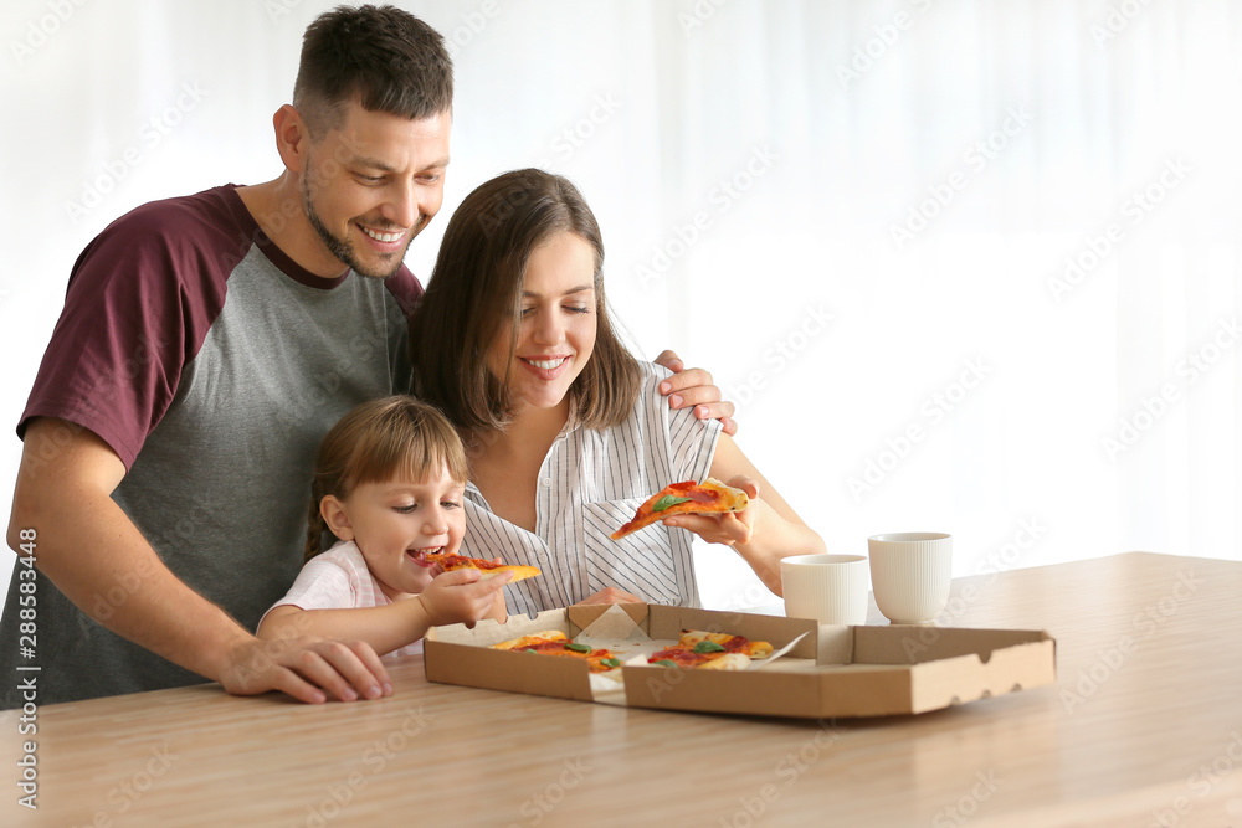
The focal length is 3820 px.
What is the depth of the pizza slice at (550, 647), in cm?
412.8
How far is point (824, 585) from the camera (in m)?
4.188
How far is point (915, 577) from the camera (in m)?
4.251
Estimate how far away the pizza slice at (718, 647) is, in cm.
405.6
